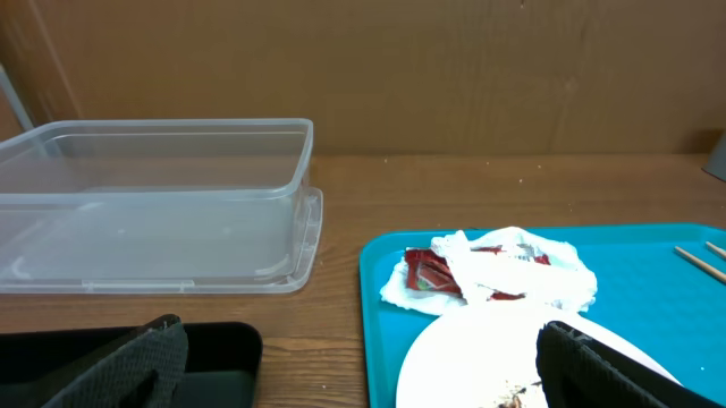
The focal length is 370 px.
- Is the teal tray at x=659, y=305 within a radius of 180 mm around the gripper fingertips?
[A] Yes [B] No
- B
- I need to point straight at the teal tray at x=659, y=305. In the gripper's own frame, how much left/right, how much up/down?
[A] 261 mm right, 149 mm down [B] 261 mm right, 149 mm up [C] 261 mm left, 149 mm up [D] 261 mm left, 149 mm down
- A
